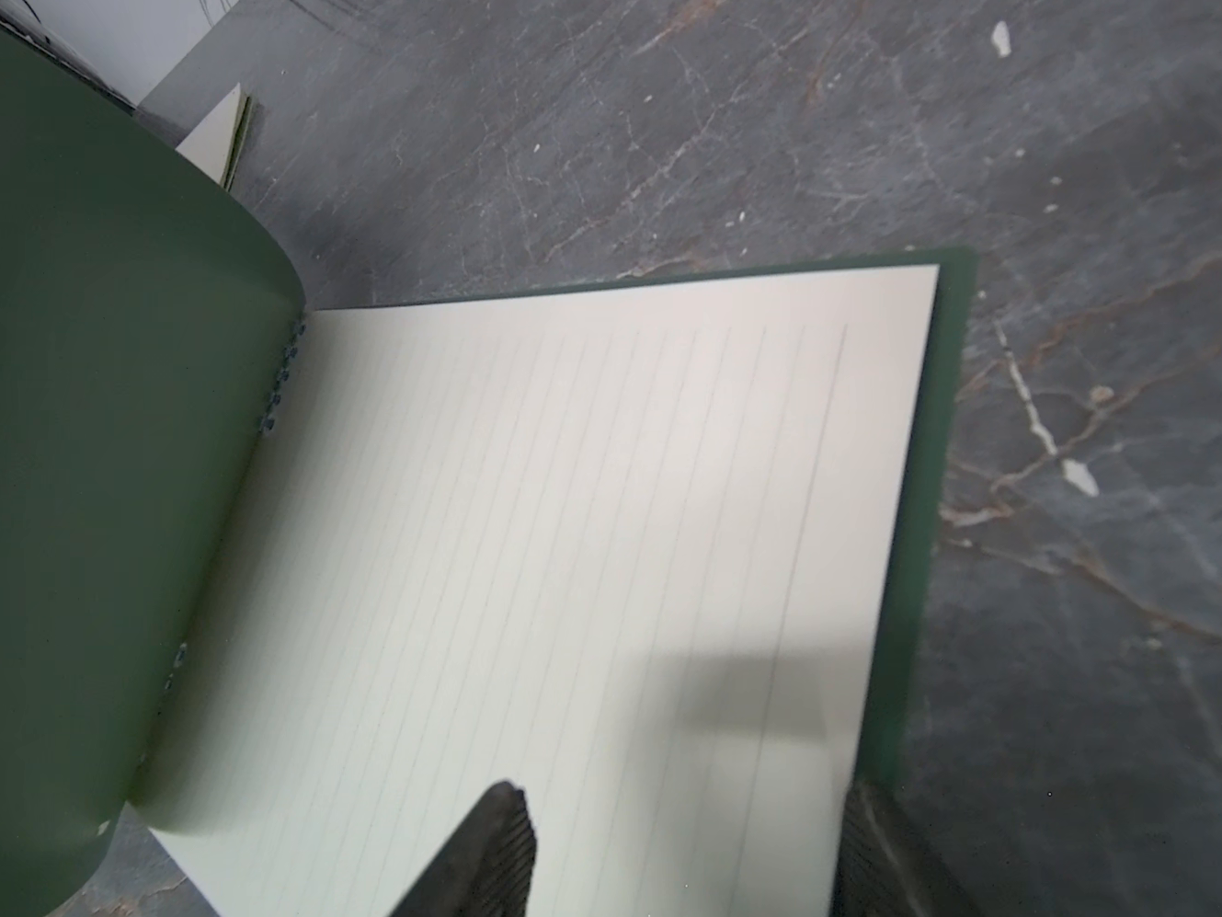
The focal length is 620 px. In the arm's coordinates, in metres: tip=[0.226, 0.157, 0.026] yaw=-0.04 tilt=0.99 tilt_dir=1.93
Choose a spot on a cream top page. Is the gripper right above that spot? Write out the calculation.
Cream top page: at (552, 567)
Spot straight below the gripper: (742, 804)
Error right in the picture ≈ -0.046 m
Error up in the picture ≈ 0.045 m
Picture right, in the arm's axes = (cos(yaw), sin(yaw)) = (cos(-0.04), sin(-0.04)) = (0.999, -0.040)
Picture up, in the arm's axes = (-sin(yaw), cos(yaw)) = (0.040, 0.999)
Move = error right × picture right + error up × picture up = -0.046 × (0.999, -0.040) + 0.045 × (0.040, 0.999) = (-0.044, 0.047) m
New position = tip + move = (0.226, 0.157) + (-0.044, 0.047) = (0.182, 0.204) m
Length of the move = √((-0.044)² + 0.047²) = 0.064 m
Lined up (within 0.02 m)? 0.064 ≥ 0.02, so no
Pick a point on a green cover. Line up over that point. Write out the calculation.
Green cover: at (62, 310)
Spot straight below the gripper: (742, 804)
Error right in the picture ≈ -0.156 m
Error up in the picture ≈ 0.107 m
Picture right, in the arm's axes = (cos(yaw), sin(yaw)) = (cos(-0.04), sin(-0.04)) = (0.999, -0.040)
Picture up, in the arm's axes = (-sin(yaw), cos(yaw)) = (0.040, 0.999)
Move = error right × picture right + error up × picture up = -0.156 × (0.999, -0.040) + 0.107 × (0.040, 0.999) = (-0.152, 0.113) m
New position = tip + move = (0.226, 0.157) + (-0.152, 0.113) = (0.074, 0.270) m
Length of the move = √((-0.152)² + 0.113²) = 0.189 m
Lined up to begin with (within 0.02 m)? 0.189 ≥ 0.02, so no
